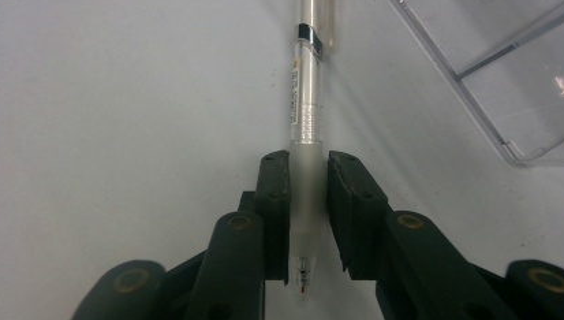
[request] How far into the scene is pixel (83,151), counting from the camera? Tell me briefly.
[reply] Looking through the camera, pixel (83,151) is about 117mm away.
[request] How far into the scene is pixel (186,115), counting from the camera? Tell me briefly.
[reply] Looking through the camera, pixel (186,115) is about 117mm away.
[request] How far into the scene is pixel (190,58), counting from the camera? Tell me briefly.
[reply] Looking through the camera, pixel (190,58) is about 118mm away.
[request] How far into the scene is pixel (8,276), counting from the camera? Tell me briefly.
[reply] Looking through the camera, pixel (8,276) is about 116mm away.
